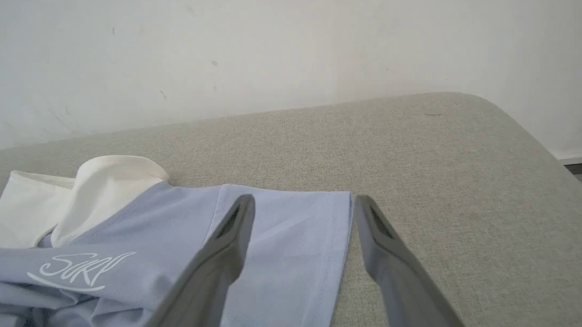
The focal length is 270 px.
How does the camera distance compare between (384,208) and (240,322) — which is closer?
(240,322)

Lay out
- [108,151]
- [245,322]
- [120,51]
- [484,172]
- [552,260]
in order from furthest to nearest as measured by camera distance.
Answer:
[120,51] > [108,151] > [484,172] > [552,260] > [245,322]

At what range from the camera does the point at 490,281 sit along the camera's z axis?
0.176 meters

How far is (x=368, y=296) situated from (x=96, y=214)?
9.66 inches

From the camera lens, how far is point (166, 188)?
0.271 metres

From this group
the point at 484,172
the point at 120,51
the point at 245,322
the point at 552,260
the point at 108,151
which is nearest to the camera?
the point at 245,322

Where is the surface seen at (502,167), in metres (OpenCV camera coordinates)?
(0.220, 0.004, 0.261)

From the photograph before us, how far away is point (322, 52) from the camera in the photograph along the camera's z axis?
476 mm

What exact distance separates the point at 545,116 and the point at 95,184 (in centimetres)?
80.7

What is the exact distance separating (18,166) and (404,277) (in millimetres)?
551

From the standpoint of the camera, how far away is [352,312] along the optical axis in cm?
17.5

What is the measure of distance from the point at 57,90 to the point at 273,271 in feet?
2.032

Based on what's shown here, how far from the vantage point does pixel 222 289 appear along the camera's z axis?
0.076 m

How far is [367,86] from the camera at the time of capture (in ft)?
1.693

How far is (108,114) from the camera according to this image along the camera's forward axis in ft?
1.911

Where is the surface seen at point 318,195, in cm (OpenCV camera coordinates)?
(2.5, 3.0, 24.2)

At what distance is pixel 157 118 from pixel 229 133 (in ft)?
0.949

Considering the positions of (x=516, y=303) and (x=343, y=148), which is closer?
(x=516, y=303)

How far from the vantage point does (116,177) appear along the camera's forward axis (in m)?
0.255

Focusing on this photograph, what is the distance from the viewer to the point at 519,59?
46.6 cm

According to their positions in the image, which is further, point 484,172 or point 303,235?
point 484,172

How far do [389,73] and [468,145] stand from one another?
0.255 metres

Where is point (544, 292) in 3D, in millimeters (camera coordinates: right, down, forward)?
(174, 89, 165)
